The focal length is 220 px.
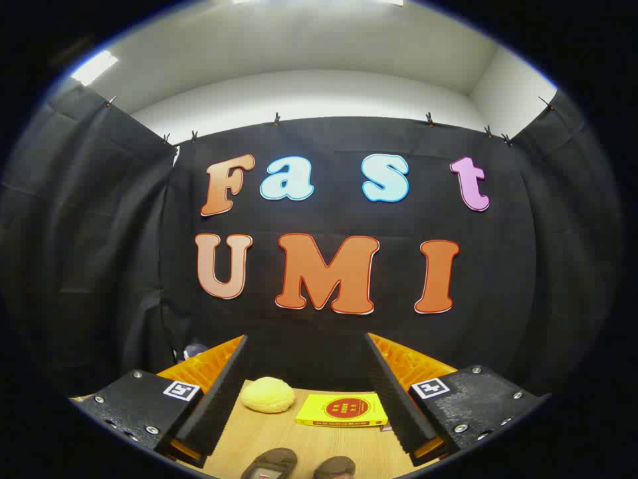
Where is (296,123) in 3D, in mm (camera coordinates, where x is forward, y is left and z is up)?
(1029, 112, 726)

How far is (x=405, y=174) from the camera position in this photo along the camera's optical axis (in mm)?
833

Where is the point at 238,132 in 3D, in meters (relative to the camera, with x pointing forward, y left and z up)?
(1.111, 0.472, 0.747)

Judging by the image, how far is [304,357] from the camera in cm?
72.9

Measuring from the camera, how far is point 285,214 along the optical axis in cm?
89.2

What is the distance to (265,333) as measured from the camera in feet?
2.58

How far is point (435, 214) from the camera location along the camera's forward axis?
767 millimetres

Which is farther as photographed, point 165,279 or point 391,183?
point 165,279

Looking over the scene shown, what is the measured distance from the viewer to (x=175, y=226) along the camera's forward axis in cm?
101.5

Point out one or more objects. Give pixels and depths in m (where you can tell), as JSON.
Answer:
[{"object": "pale wood-grain bench", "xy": [302, 439]}, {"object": "yellow box", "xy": [342, 409], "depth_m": 0.453}, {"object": "soft yellow bun", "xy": [268, 394], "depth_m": 0.471}]

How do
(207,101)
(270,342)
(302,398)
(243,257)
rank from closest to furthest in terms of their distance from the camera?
(302,398), (270,342), (243,257), (207,101)

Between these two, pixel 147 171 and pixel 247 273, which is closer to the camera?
pixel 247 273

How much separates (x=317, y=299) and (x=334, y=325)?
129mm

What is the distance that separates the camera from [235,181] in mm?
1007

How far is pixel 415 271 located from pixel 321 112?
3.469 ft

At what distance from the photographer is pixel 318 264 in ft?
2.64

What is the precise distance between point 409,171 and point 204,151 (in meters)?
1.18

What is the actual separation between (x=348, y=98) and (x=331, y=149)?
52.3cm
